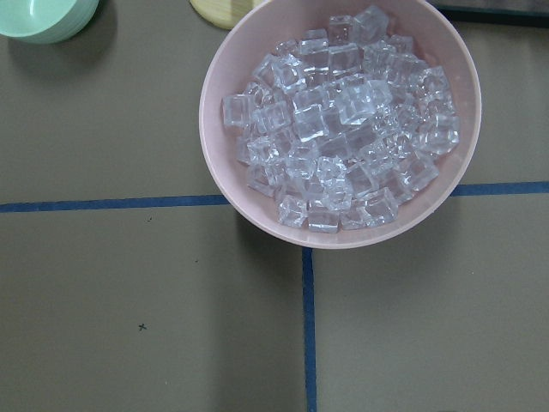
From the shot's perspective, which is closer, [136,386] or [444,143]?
[444,143]

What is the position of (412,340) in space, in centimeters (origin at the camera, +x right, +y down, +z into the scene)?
(12.2, 12.1, 35.3)

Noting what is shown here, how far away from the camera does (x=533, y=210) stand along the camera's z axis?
1.142ft

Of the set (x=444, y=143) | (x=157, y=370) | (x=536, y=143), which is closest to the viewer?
(x=444, y=143)

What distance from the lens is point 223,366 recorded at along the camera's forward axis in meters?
0.377

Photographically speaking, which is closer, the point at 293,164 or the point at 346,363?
the point at 293,164

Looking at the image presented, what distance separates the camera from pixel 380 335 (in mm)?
358

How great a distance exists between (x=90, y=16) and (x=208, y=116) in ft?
0.730

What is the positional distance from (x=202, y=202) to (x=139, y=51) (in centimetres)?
17.8

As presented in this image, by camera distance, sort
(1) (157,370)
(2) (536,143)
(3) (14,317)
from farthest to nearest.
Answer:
(3) (14,317)
(1) (157,370)
(2) (536,143)

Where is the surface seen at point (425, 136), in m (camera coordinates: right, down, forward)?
(0.116, -0.053, 0.307)

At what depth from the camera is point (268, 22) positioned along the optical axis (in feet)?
1.033

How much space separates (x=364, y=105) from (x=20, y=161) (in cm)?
37.0

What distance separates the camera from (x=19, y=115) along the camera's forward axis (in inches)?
17.23

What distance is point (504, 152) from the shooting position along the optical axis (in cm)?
35.6

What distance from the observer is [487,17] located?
36.4 cm

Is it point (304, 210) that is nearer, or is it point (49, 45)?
point (304, 210)

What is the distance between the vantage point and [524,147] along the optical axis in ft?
1.161

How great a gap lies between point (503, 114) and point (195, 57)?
11.91 inches

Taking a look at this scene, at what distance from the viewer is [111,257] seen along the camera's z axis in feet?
1.328

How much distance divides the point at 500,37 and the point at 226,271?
33.8 cm

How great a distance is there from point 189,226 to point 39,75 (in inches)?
9.65

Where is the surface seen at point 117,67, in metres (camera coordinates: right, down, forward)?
(-0.170, -0.147, 0.424)
